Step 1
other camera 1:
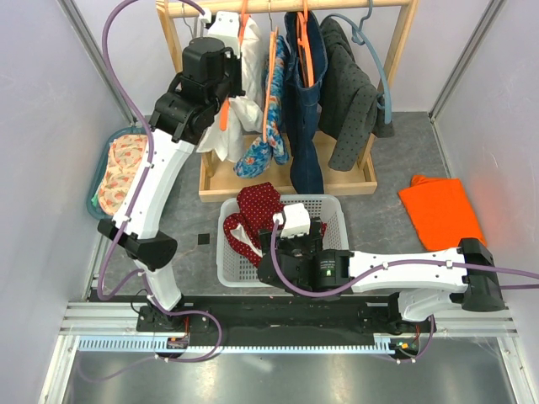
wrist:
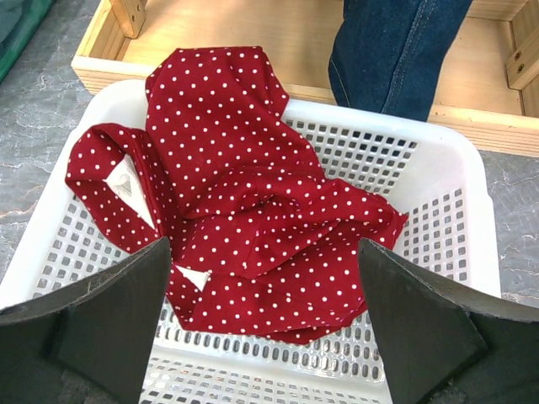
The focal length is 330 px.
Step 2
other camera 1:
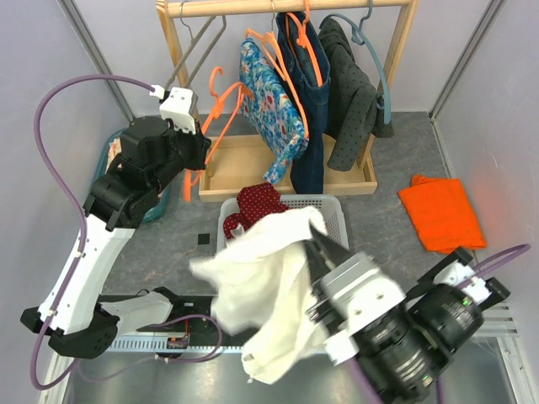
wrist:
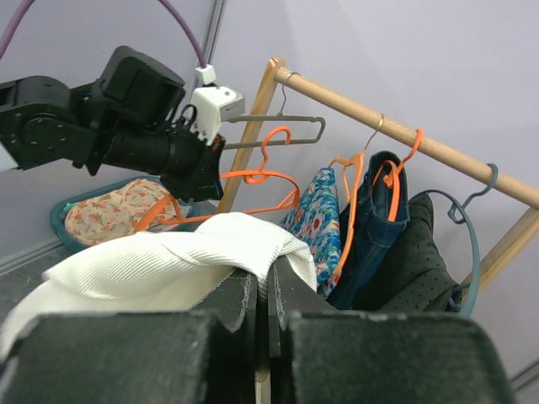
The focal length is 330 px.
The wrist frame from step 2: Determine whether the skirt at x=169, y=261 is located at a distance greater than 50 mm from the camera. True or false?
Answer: True.
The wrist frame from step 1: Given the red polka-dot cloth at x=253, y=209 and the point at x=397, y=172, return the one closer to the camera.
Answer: The red polka-dot cloth at x=253, y=209.
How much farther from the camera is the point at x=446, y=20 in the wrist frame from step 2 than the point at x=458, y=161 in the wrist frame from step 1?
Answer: 425 mm.
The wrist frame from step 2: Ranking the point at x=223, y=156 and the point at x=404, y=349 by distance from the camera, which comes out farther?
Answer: The point at x=223, y=156.
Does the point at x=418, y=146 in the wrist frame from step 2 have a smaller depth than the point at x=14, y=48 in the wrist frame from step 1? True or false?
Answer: False.
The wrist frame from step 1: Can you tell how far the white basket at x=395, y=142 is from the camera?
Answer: About 299 mm.
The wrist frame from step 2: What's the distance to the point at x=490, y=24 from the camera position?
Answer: About 674 mm.
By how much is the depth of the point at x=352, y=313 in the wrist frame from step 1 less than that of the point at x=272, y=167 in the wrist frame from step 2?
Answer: 741 mm.
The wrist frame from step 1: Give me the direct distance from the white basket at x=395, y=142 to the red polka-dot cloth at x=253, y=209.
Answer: About 145 mm.
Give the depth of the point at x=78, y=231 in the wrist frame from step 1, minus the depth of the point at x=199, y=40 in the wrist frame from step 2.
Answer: -668 mm.
